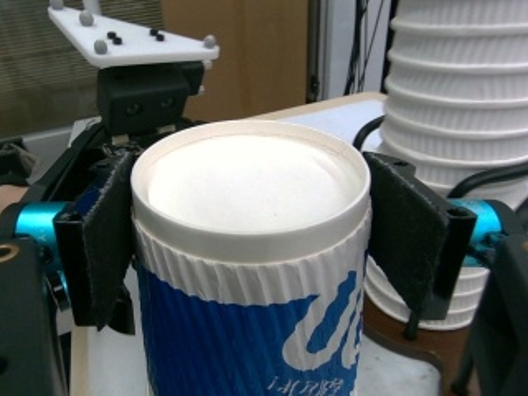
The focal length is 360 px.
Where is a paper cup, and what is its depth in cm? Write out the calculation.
Pixel: (251, 198)
Endpoints: (140, 258), (364, 256)
Span in the image = sqrt((364 - 140)^2 + (258 - 256)^2) = 224 px
Real span ≈ 5.3 cm
Depth = focal length * real span / span in the image = 360 * 5.3 / 224 = 8.5 cm
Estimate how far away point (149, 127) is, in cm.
19.6
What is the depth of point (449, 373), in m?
0.208
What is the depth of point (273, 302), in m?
0.076
